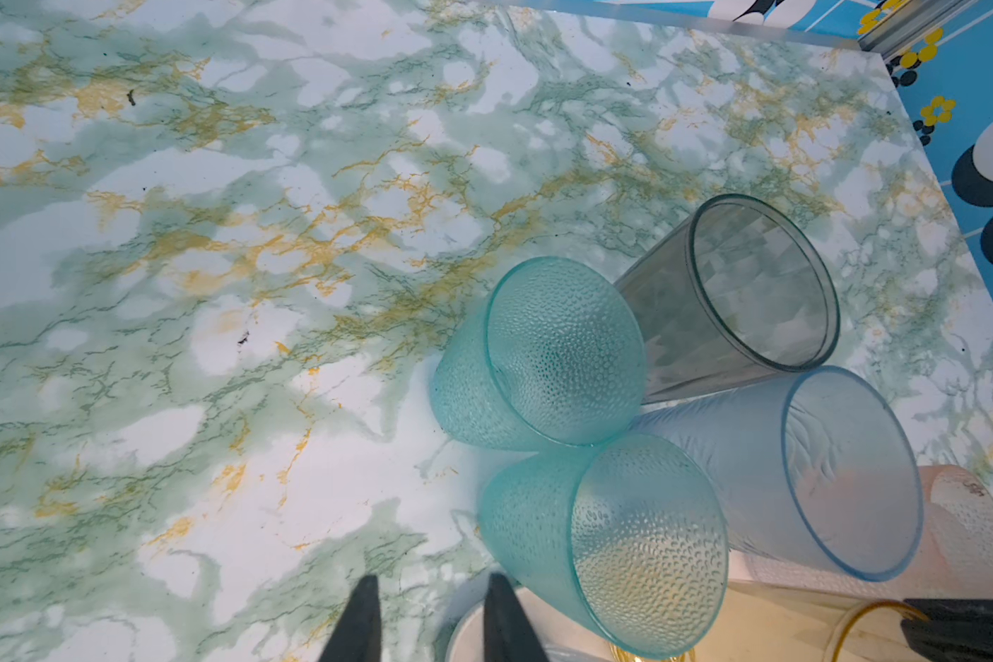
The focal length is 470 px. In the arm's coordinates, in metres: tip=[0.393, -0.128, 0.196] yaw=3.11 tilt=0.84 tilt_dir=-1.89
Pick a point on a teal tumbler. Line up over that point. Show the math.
Teal tumbler: at (539, 376)
Where the gripper would land: (321, 538)
Gap right in the image ~ 0.071 m
Gap up in the image ~ 0.062 m
Image right, in the arm's axes = (cos(yaw), sin(yaw)) = (cos(3.11), sin(3.11)) = (-1.000, 0.032)
Image up, in the arm's axes = (-sin(yaw), cos(yaw)) = (-0.032, -1.000)
Move = gap right * image right + gap up * image up = 0.071 * (-1.000, 0.032) + 0.062 * (-0.032, -1.000) = (-0.073, -0.060) m
Target = tip + move = (0.393, -0.128) + (-0.073, -0.060) = (0.320, -0.188) m
Distance to move = sqrt((-0.073)**2 + (-0.060)**2) = 0.094 m
Already lined up (within 0.02 m)? 0.094 >= 0.02, so no
